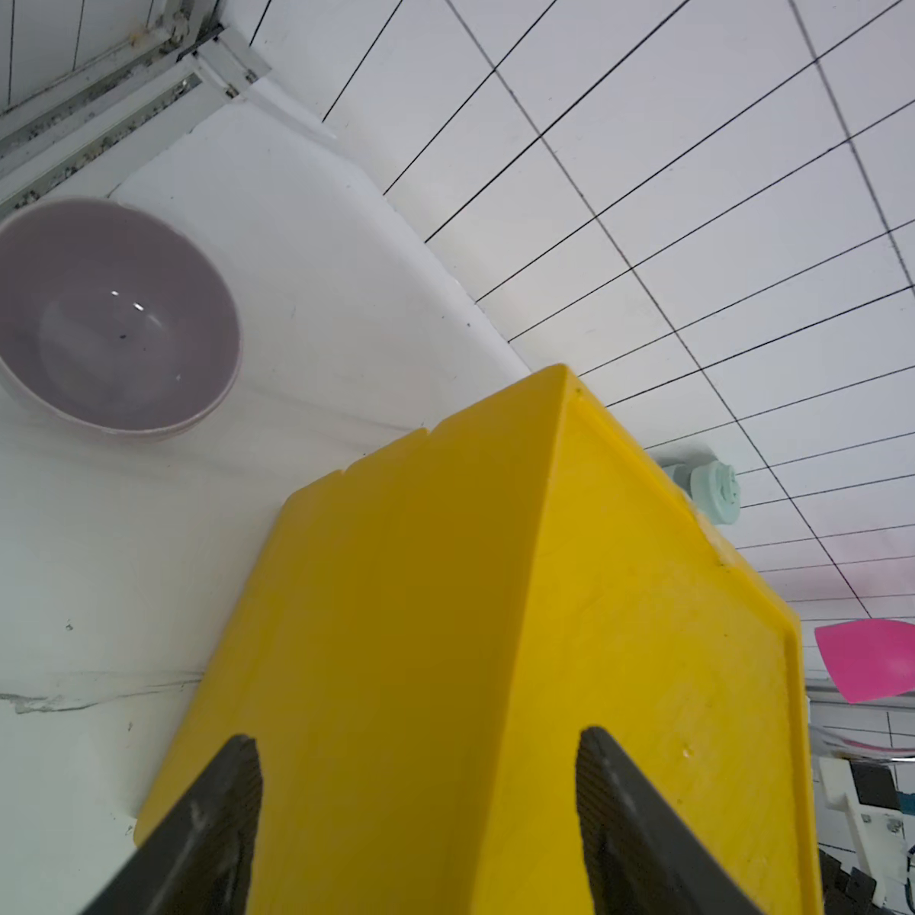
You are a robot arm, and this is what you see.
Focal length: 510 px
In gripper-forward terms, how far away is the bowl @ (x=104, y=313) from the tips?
Approximately 9.1 inches.
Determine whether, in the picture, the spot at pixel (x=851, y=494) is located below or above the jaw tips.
Above.
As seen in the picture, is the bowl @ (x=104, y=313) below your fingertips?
No.
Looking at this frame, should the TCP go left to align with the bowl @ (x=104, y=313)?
yes
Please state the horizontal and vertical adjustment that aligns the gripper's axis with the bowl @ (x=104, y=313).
Left 6.8 inches, then up 1.0 inches.
